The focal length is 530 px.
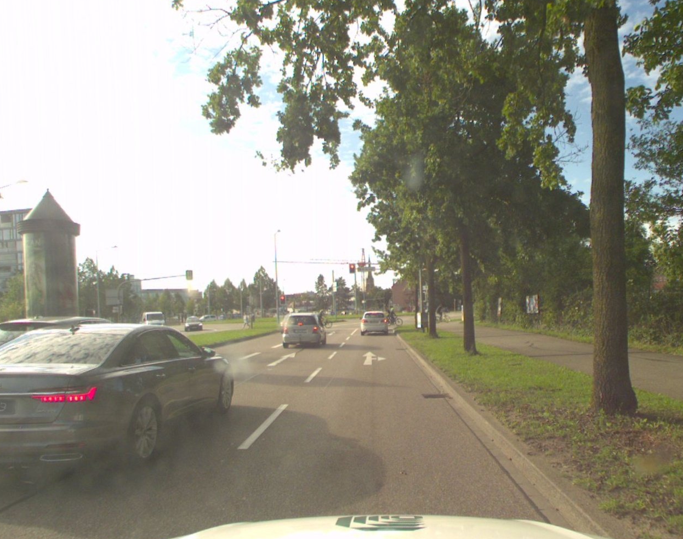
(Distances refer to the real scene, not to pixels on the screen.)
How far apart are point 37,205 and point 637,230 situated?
21.7 m

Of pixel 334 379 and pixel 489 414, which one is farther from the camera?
pixel 334 379

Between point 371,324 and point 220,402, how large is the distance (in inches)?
1032

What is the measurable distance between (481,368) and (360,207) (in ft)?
52.2

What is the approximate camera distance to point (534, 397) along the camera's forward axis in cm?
789

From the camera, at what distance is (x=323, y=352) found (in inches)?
829

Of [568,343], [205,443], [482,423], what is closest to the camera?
[205,443]

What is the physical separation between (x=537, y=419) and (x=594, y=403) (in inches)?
30.2

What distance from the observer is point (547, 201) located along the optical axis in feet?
42.2

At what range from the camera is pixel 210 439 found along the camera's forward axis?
6640mm

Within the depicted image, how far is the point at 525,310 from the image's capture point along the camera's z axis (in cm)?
2797

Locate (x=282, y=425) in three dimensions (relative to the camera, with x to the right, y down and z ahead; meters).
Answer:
(-0.82, 2.17, 7.32)

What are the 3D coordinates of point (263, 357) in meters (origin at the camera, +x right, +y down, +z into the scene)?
(-2.74, 3.17, 19.01)

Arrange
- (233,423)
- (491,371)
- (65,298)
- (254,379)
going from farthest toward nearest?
1. (65,298)
2. (254,379)
3. (491,371)
4. (233,423)

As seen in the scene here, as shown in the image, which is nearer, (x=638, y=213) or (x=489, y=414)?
(x=489, y=414)

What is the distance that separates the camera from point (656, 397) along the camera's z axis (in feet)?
24.6

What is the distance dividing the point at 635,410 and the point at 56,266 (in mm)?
16247

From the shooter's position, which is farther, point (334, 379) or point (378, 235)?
point (378, 235)

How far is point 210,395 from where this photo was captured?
7818 mm

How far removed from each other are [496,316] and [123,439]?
3159cm

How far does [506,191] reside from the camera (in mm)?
14131

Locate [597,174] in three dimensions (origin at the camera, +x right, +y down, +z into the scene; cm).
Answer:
(319, -115, 654)

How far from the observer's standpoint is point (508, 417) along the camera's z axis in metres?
6.58
